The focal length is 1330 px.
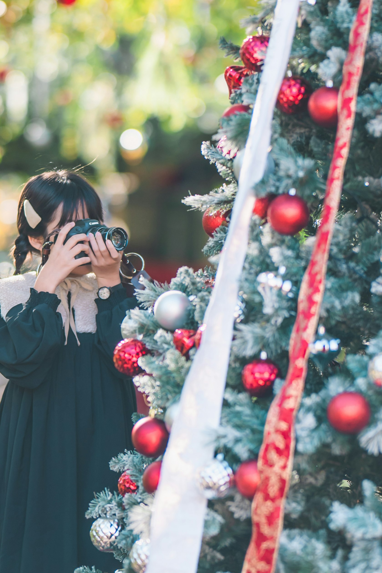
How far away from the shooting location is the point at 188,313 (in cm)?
369

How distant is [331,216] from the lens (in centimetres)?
331

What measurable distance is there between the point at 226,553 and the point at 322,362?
1.90 ft

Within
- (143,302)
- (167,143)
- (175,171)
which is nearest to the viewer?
(143,302)

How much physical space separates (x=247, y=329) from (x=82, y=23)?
1081 cm

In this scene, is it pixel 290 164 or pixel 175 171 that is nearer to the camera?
pixel 290 164

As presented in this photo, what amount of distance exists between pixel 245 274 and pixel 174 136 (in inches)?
442

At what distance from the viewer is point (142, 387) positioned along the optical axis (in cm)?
367

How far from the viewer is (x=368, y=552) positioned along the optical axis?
3224mm

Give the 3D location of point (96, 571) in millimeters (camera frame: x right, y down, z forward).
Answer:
(-278, 838, 3885)

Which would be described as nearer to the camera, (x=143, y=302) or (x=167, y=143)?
(x=143, y=302)

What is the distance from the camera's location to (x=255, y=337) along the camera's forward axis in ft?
11.3

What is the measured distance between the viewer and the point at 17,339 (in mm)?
4055

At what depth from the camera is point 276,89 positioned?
11.3ft

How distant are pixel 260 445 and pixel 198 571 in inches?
16.1

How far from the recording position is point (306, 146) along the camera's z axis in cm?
370

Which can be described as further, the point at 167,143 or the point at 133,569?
the point at 167,143

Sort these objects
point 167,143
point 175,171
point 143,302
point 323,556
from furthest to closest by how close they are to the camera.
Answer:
1. point 175,171
2. point 167,143
3. point 143,302
4. point 323,556

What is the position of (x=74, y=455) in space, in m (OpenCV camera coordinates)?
(-0.36, 0.53, 4.15)

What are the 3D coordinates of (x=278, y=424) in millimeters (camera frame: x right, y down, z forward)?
(217, 341, 3262)

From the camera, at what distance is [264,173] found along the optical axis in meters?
3.51

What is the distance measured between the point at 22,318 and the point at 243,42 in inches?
42.9

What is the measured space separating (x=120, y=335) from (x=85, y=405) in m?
0.25
